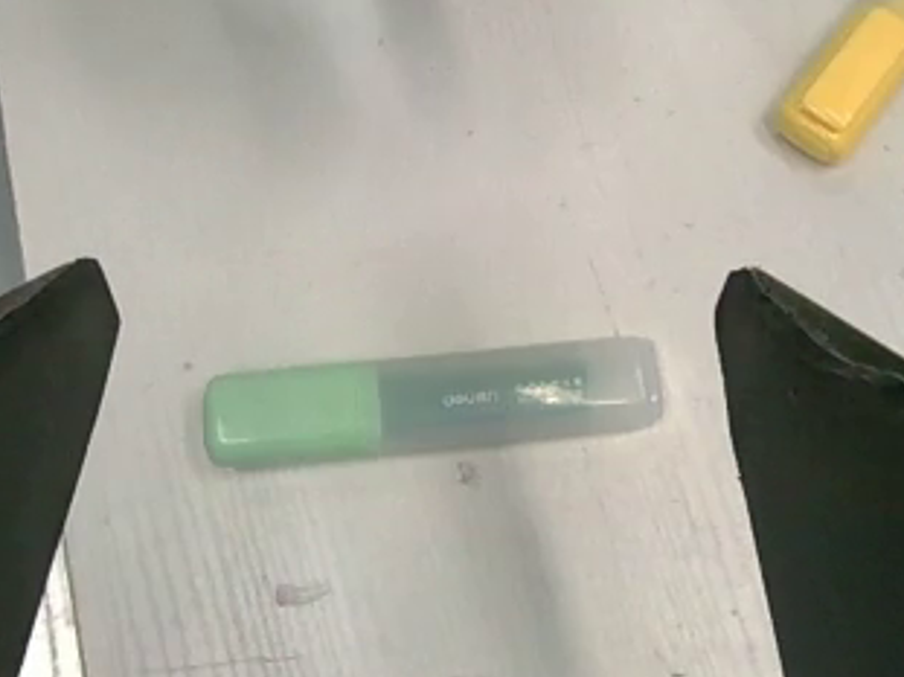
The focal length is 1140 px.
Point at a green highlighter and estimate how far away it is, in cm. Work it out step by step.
Pixel: (431, 402)
Edges: (200, 425), (660, 381)
Span in pixels = sqrt((660 - 200)^2 + (425 - 381)^2) = 462 px
True span: about 12.0 cm
Depth = focal length * true span / span in pixels = 1140 * 12.0 / 462 = 29.6 cm
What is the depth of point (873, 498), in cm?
9.7
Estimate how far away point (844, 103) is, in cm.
31.4
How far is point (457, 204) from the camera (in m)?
0.326
